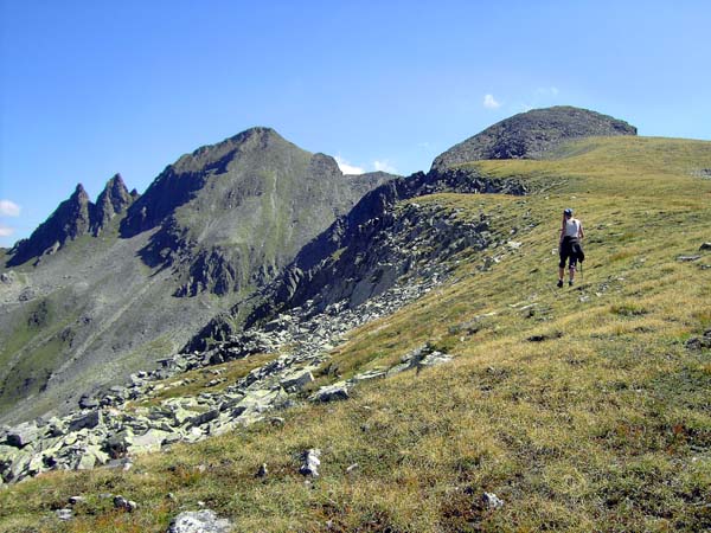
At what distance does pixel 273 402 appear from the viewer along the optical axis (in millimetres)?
22375

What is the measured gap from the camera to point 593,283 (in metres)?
23.5

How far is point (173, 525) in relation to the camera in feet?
34.0

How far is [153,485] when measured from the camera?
12773mm

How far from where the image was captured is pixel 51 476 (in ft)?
48.6

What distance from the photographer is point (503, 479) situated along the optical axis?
979cm

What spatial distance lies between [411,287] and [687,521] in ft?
156

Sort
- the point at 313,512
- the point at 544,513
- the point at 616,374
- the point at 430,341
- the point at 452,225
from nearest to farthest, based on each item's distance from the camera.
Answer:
the point at 544,513 → the point at 313,512 → the point at 616,374 → the point at 430,341 → the point at 452,225

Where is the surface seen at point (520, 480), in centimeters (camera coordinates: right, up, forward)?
(337, -436, 958)

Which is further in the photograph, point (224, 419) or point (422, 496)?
point (224, 419)

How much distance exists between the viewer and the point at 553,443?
10.4 m

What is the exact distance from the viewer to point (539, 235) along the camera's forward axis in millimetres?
45656

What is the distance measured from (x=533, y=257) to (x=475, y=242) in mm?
19567

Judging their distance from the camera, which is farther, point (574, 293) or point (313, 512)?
point (574, 293)

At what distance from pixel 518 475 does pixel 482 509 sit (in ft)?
4.17

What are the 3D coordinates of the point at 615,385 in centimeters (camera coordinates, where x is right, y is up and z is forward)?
(671, -307, 1212)

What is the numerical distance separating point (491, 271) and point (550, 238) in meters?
6.52

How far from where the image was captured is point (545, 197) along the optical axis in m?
66.3

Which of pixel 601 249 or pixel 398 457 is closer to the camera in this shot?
pixel 398 457

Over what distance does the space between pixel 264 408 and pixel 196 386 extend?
42.9m

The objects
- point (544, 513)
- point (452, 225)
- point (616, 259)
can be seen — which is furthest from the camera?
point (452, 225)

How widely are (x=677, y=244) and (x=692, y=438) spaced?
20.6m

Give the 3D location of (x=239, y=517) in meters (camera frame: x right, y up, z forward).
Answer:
(-2.54, -5.52, 10.34)
